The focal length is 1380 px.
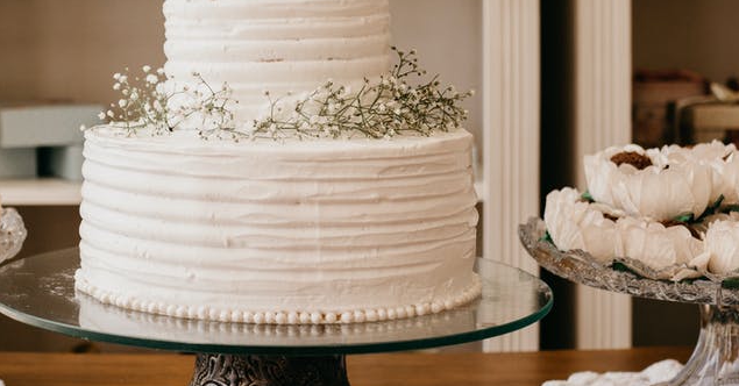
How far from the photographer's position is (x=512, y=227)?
7.16 ft

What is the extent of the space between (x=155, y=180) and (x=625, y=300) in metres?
1.28

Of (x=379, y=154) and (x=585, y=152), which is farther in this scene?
(x=585, y=152)

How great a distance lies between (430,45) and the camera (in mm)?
2549

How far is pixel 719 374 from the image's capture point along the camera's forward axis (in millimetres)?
1209

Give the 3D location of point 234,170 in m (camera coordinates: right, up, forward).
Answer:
(-0.10, 0.02, 1.01)

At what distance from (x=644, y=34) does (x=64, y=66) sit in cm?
107

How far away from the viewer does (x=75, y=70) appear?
98.9 inches

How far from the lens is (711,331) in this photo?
48.2 inches

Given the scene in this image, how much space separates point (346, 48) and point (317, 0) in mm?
45

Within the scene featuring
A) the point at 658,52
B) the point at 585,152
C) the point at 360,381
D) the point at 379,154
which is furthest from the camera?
the point at 658,52

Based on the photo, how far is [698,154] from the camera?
128 centimetres

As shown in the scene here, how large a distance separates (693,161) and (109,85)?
152cm

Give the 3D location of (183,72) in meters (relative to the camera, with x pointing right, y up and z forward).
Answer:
(-0.15, 0.10, 1.11)

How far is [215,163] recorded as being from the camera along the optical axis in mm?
1016

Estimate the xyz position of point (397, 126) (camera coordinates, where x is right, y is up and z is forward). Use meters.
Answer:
(0.02, 0.05, 1.09)

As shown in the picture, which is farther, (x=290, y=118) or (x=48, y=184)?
(x=48, y=184)

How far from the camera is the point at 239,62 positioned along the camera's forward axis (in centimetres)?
108

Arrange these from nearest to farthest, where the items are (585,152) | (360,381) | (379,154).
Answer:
1. (379,154)
2. (360,381)
3. (585,152)

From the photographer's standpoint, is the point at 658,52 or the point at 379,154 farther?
the point at 658,52

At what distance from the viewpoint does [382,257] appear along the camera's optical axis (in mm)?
1042

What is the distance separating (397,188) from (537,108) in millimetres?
1161

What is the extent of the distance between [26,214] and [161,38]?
410 millimetres
